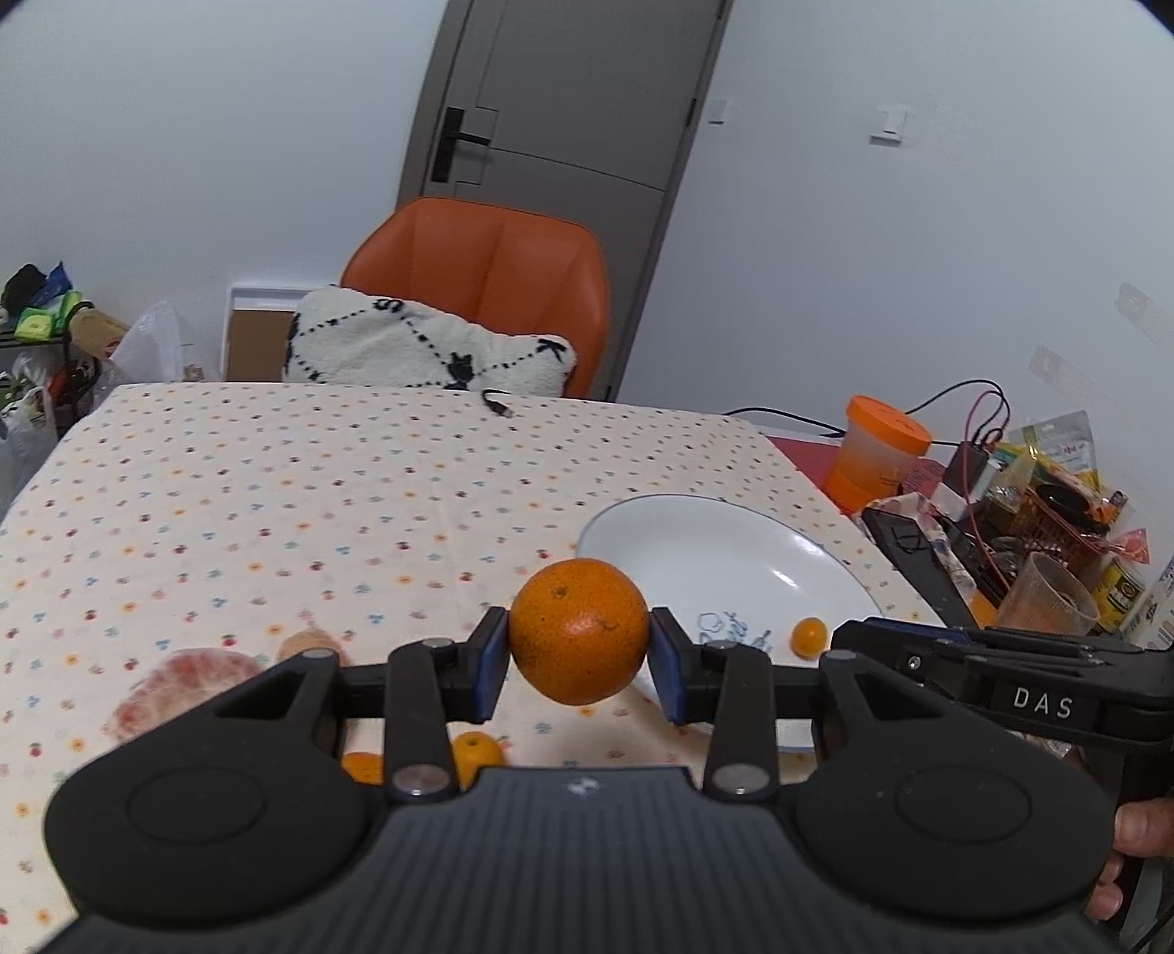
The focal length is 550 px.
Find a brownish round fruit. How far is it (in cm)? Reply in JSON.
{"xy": [577, 617], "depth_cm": 13.3}
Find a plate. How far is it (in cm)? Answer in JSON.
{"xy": [731, 571], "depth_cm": 36.4}
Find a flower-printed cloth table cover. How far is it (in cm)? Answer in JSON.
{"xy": [193, 514], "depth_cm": 28.4}
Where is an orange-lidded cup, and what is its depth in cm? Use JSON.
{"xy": [882, 445], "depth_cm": 49.2}
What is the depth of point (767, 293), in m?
1.283
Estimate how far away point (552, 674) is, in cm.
13.2
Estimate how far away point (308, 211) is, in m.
1.313
